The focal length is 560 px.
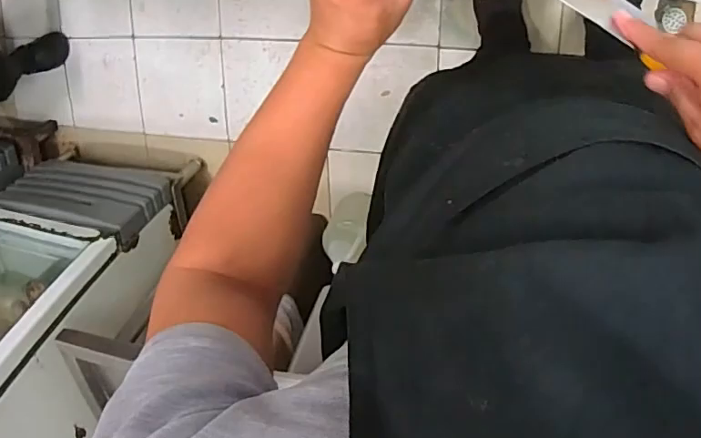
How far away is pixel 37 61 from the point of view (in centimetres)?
150.3

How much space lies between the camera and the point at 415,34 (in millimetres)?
1330

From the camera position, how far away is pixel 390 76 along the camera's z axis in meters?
1.392

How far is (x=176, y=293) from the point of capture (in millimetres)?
401

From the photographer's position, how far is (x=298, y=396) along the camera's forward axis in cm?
25.1

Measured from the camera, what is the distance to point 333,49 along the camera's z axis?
1.532 feet

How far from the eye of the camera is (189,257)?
417mm

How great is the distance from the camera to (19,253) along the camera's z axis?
133.3cm

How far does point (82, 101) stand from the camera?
163.2 cm
